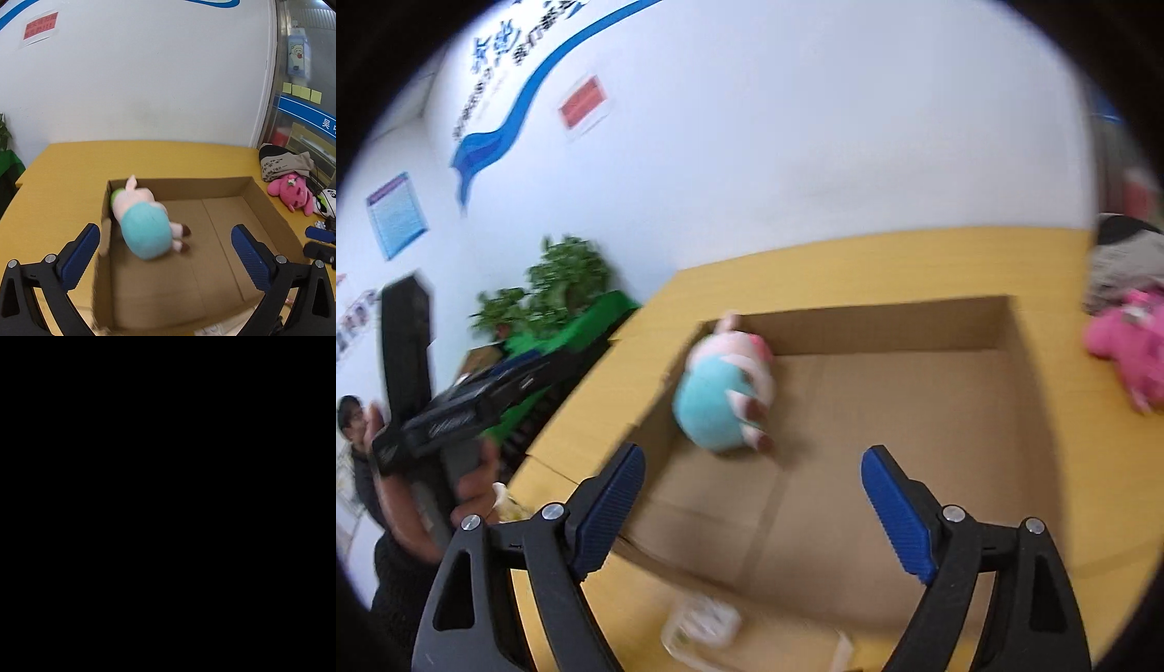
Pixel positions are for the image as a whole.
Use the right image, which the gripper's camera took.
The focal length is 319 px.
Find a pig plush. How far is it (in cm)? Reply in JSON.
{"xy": [716, 408], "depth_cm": 31.7}
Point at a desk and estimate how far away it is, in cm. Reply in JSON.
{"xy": [854, 264], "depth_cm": 65.3}
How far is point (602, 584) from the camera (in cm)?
27.6
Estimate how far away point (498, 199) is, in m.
1.11
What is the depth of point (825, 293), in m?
0.59
